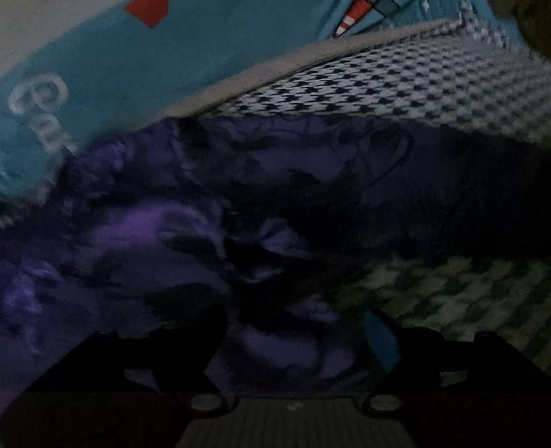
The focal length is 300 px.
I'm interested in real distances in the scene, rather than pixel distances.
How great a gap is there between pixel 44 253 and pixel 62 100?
0.18m

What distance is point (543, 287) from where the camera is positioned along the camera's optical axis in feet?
0.45

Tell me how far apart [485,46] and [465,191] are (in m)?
0.35

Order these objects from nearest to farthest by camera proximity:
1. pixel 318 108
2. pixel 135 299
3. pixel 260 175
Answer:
pixel 135 299, pixel 260 175, pixel 318 108

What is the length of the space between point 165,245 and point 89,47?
270 mm

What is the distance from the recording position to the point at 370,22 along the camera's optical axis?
35.7 centimetres

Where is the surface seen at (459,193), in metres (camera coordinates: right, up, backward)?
(0.129, 0.023, -0.186)

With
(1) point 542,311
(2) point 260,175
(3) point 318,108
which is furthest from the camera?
(3) point 318,108

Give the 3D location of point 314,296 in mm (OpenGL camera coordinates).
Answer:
(23, -42, -176)

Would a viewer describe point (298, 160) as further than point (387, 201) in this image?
Yes

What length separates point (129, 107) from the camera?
0.32 meters

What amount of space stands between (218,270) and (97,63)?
29.2cm

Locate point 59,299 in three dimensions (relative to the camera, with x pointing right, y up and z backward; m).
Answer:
(-0.188, -0.061, -0.209)

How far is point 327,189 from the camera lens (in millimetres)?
209

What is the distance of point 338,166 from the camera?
8.70 inches

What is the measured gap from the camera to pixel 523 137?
0.21 m

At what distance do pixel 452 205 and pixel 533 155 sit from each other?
0.341 feet

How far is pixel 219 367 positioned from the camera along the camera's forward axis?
162mm

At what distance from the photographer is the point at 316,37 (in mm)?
352

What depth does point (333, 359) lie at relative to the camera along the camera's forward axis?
14.7cm

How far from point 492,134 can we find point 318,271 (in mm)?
207

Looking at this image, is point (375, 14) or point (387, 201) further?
point (375, 14)

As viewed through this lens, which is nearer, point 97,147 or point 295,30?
point 97,147
